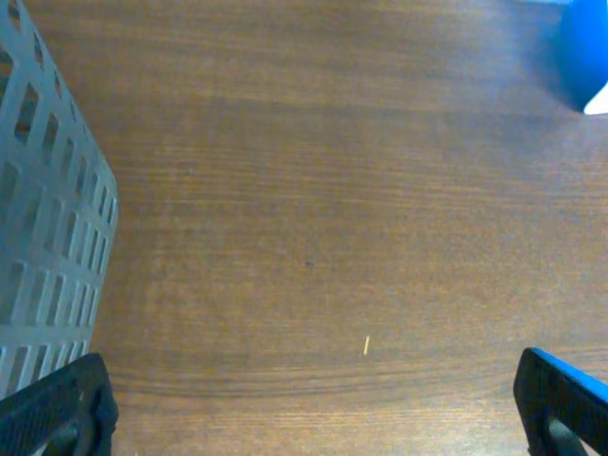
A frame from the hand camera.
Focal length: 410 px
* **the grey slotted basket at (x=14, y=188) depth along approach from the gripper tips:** 105 mm
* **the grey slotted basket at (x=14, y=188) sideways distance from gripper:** 138 mm to the left
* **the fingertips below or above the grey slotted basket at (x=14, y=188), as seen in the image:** below
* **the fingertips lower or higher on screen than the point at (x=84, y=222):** lower
